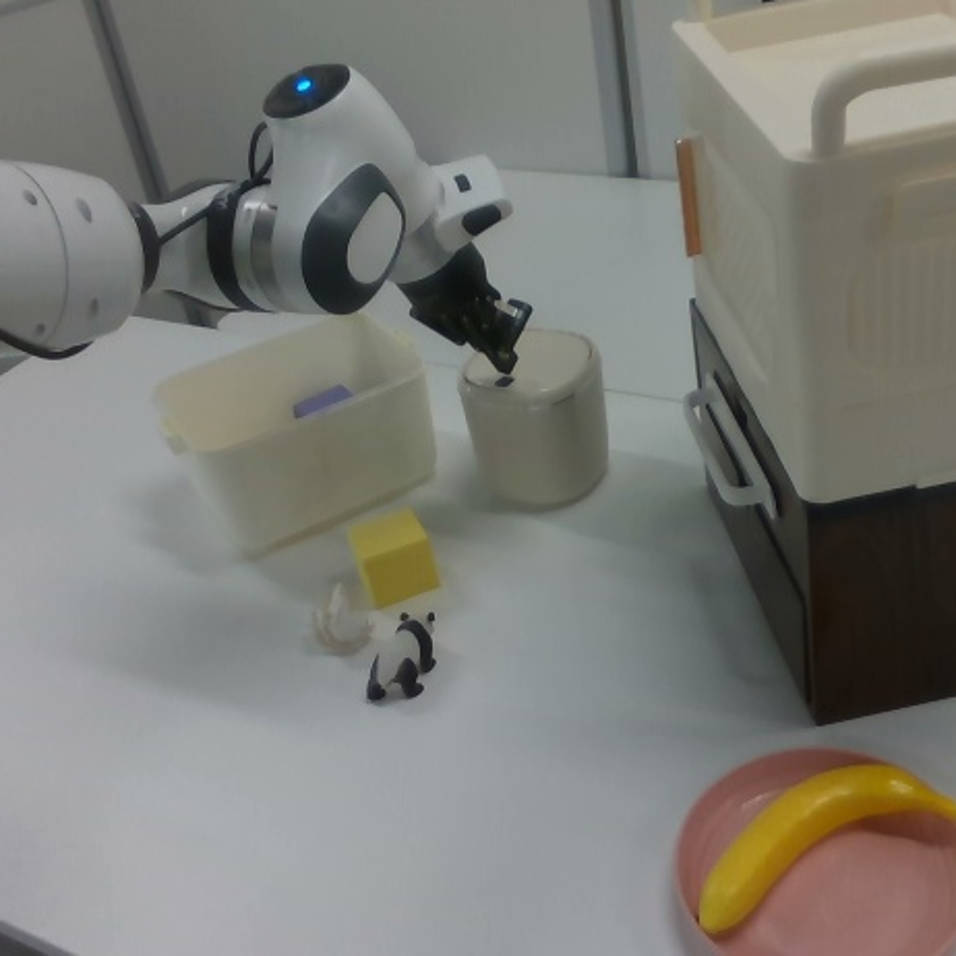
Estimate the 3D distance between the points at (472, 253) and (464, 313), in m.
0.061
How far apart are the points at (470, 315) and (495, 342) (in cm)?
5.2
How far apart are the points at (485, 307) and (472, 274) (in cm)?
3.6
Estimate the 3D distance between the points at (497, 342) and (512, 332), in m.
0.047
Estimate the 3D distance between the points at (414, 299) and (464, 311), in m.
0.055
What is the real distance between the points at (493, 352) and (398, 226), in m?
0.236
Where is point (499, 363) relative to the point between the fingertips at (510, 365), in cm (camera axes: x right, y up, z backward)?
-0.8, 0.0, 2.2
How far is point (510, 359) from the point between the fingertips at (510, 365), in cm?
2.4
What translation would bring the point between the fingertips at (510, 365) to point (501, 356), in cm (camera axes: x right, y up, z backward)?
-0.6, 0.6, 2.6
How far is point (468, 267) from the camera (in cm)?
105.6
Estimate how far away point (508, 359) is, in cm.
116.9
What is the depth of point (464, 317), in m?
1.099
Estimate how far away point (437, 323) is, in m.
1.154
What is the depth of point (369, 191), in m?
0.911
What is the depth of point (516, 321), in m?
1.093
